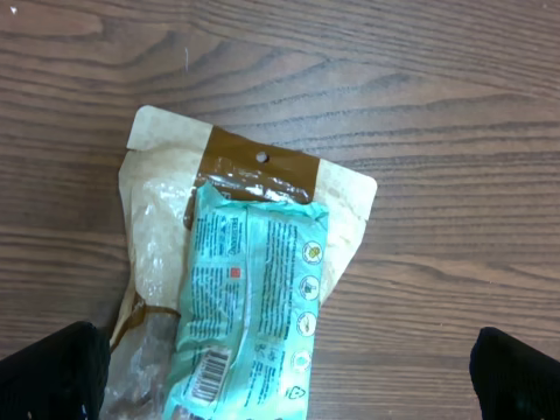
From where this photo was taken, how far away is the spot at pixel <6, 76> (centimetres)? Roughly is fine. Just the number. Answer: 21
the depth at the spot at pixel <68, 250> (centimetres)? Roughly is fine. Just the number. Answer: 23
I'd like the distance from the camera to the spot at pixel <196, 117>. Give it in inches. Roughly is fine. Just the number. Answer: 9
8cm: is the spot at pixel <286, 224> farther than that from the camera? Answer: Yes
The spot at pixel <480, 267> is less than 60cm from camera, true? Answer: Yes
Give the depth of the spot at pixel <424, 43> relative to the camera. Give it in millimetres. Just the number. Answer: 242
